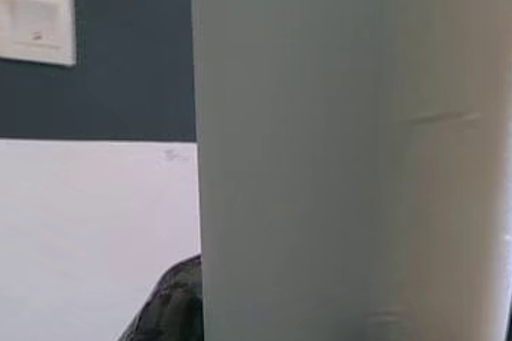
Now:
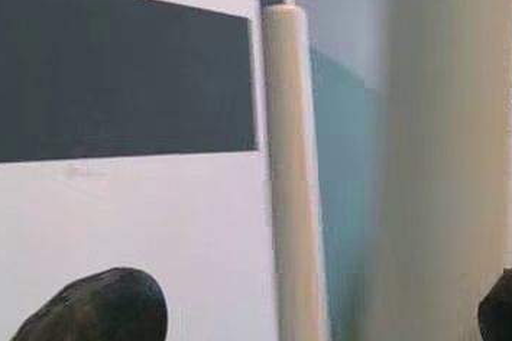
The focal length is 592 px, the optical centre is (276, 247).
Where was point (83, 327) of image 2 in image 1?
on the gripper
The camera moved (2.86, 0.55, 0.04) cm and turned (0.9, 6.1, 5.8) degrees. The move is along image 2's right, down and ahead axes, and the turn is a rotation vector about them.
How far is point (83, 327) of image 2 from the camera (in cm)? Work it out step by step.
Same point in image 1: it moves with the camera, so can't triangulate
Depth ≈ 7.4 cm
